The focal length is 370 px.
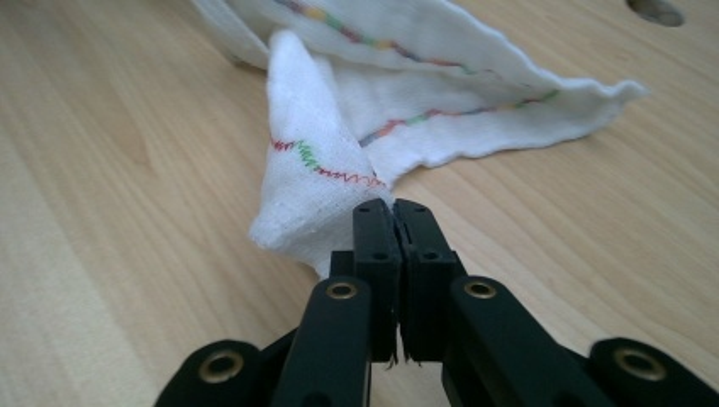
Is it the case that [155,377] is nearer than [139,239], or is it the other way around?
[155,377]

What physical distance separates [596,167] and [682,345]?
93 mm

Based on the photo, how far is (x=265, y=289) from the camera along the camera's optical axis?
0.463ft

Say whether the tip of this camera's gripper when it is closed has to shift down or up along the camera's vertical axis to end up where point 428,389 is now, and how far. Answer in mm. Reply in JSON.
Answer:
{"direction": "down", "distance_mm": 59}

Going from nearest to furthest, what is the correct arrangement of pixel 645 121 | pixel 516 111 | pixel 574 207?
pixel 574 207 → pixel 516 111 → pixel 645 121

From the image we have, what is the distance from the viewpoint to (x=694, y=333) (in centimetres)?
15.4

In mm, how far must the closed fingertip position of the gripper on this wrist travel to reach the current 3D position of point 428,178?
74

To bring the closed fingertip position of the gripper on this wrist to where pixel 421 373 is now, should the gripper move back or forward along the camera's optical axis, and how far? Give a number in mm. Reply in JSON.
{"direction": "forward", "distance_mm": 19}

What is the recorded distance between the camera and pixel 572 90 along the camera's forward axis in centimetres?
19.8

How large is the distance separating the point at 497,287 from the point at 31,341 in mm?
147

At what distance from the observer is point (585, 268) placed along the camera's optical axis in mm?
164

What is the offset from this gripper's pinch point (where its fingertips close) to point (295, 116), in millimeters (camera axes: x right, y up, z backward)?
(-29, 35, -8)

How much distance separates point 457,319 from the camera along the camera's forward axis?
0.216ft

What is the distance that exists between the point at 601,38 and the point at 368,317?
316 millimetres

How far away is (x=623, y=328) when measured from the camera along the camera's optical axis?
0.15 m

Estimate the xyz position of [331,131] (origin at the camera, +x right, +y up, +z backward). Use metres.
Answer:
(-0.009, 0.023, -0.119)

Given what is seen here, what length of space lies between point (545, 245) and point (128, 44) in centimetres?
24.3

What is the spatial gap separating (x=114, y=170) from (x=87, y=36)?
0.331ft

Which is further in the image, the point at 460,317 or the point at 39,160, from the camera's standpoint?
the point at 39,160

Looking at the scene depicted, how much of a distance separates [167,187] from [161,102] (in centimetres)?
5.3

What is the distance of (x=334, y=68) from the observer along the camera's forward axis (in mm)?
198

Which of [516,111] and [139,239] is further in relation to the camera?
[516,111]

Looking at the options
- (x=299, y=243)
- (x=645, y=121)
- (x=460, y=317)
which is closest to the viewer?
(x=460, y=317)

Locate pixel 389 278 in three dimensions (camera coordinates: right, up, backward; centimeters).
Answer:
(0.6, -1.5, -7.4)

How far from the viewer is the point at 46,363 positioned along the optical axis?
0.12 m

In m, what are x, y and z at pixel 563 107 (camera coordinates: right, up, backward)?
(0.115, 0.054, -0.206)

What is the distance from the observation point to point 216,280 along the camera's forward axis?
0.460 ft
